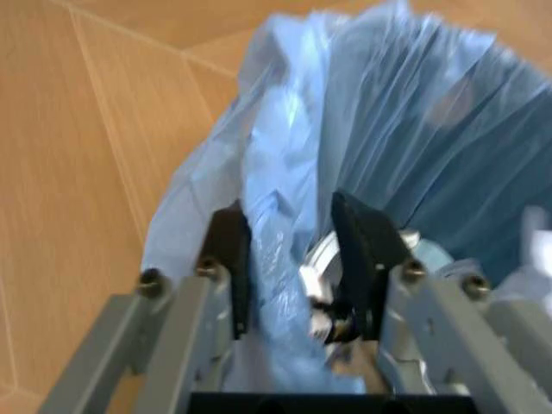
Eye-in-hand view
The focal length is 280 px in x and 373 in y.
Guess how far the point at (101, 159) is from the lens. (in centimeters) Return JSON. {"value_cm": 38.3}
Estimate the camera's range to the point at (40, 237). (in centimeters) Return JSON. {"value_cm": 33.7}
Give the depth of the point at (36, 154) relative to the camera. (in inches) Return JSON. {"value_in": 14.8}
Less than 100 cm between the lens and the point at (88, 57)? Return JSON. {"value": true}
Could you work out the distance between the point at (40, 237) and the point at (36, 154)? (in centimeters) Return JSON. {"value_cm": 9.7}
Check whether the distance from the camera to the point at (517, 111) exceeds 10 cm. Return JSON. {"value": true}
